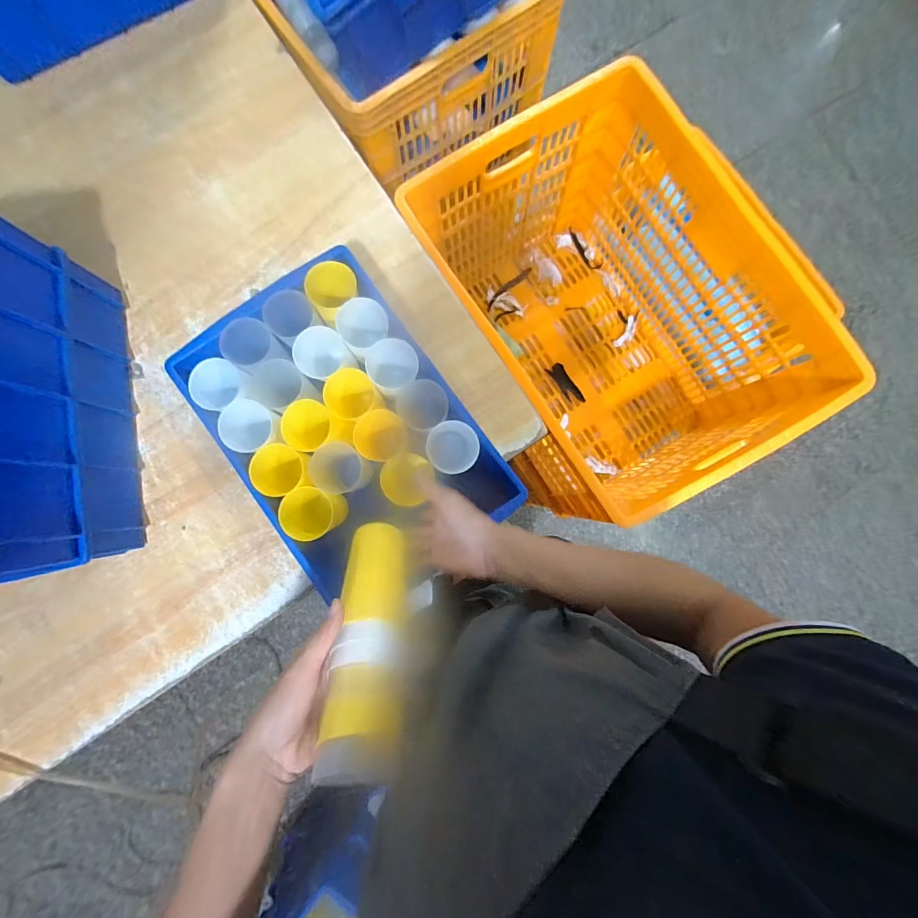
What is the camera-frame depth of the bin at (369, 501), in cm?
53.8
